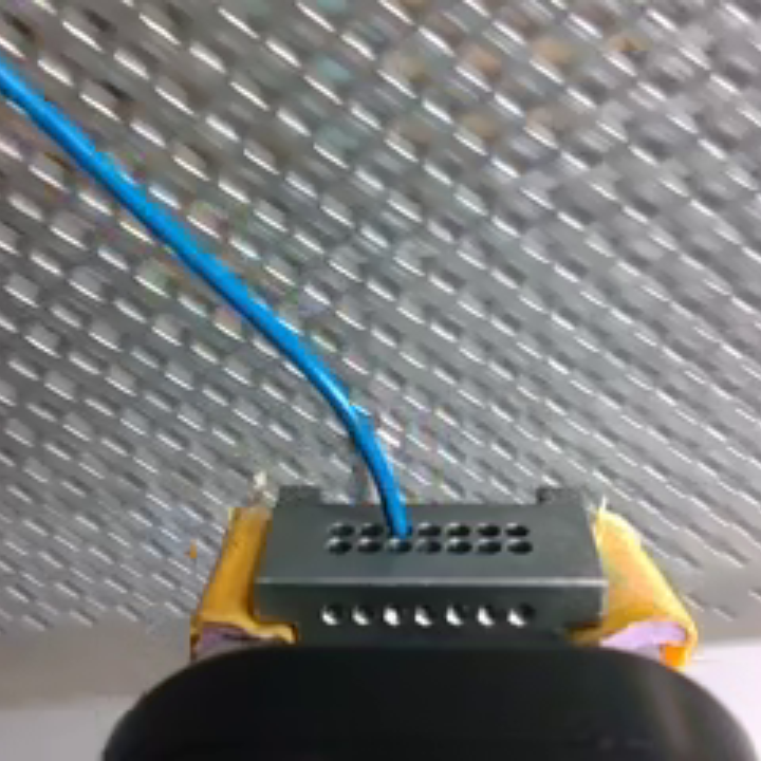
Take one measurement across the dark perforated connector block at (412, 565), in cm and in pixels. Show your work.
Actual size ≈ 4.0 cm
Edge pixels: (261, 565), (600, 565)
Size in pixels = 600 - 261 = 339 px
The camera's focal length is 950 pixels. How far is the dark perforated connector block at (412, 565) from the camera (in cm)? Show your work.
Depth = focal length × actual size / size in pixels = 950 × 4.0 / 339 = 11.2 cm
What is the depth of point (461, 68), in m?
0.26
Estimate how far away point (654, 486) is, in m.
0.38
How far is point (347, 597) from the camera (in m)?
0.11
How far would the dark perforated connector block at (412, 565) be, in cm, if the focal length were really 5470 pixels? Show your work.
Depth = focal length × actual size / size in pixels = 5470 × 4.0 / 339 = 64.5 cm
